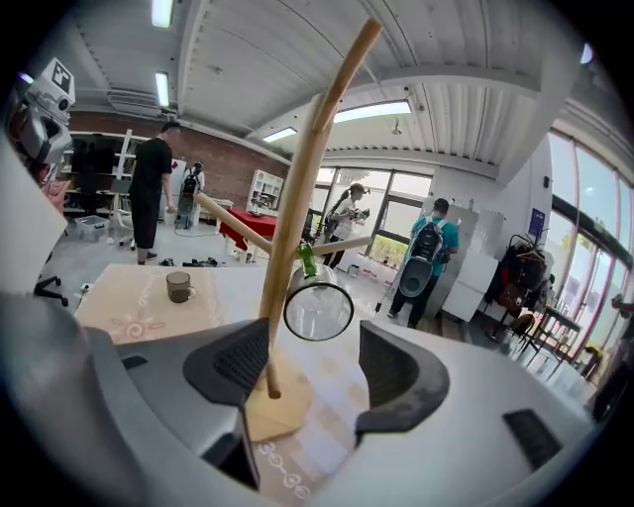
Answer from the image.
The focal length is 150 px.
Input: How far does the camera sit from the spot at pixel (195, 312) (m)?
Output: 0.25 meters or so.
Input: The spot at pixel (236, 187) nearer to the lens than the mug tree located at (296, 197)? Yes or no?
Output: no
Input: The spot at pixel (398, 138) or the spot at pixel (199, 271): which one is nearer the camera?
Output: Pretty sure it's the spot at pixel (199, 271).
